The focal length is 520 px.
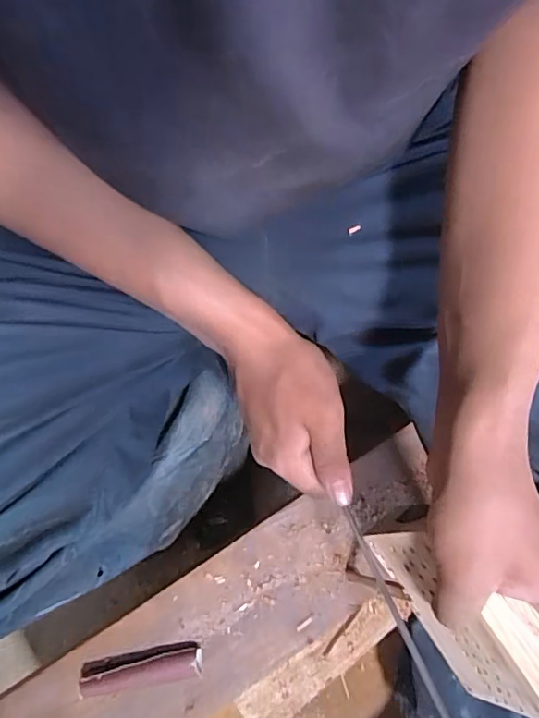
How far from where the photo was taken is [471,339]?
28.0 centimetres

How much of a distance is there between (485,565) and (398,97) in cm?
24.8

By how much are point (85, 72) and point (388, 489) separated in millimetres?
403

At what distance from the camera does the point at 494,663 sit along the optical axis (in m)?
0.293

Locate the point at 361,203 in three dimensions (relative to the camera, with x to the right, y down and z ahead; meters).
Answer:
(0.070, -0.119, 0.407)

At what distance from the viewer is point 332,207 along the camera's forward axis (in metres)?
0.405

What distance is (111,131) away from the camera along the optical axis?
10.32 inches

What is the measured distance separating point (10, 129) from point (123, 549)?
0.342 m

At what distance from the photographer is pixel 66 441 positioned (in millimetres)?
324

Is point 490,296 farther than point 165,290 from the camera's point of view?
No

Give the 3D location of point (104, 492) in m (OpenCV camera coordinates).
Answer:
(-0.110, 0.089, 0.343)

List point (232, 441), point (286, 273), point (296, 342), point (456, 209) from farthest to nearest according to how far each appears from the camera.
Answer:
1. point (232, 441)
2. point (286, 273)
3. point (296, 342)
4. point (456, 209)

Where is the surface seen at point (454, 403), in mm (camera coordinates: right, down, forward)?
(99, 24, 279)

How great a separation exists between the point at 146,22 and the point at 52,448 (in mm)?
232

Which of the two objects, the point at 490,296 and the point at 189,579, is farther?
the point at 189,579

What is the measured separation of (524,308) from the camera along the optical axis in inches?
10.46

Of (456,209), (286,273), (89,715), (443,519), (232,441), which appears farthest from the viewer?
(232,441)

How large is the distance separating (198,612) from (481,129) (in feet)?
1.393

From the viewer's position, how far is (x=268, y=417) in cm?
34.0

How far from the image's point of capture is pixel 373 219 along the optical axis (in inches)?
15.96

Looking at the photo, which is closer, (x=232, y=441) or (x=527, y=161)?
(x=527, y=161)

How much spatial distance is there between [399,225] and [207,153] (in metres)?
0.178

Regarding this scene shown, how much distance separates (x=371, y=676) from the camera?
61.0 cm
